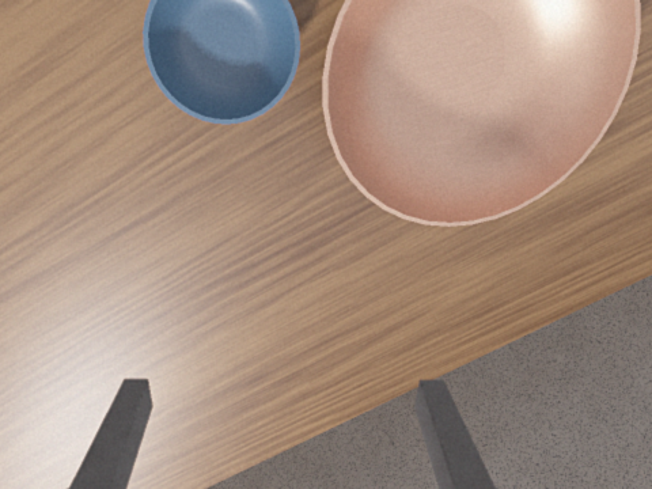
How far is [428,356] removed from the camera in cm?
48.1

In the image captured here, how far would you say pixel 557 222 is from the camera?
42.7cm

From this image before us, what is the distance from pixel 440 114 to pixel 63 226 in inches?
11.47

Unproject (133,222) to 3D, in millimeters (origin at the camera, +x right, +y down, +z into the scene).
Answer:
(-147, -17, 362)

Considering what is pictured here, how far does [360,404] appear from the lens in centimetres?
49.9

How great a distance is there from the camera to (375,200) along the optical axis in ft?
1.072

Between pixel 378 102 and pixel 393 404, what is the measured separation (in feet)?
1.880

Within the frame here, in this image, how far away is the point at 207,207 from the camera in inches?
14.41

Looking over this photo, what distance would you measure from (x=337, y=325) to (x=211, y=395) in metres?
0.141

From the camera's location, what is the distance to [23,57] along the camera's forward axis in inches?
11.64

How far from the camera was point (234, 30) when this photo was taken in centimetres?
30.7

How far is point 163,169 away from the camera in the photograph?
346 mm

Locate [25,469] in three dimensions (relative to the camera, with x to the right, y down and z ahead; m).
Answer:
(-0.302, 0.225, 0.469)

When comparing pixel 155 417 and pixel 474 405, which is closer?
pixel 155 417

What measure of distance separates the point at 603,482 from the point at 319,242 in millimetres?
456
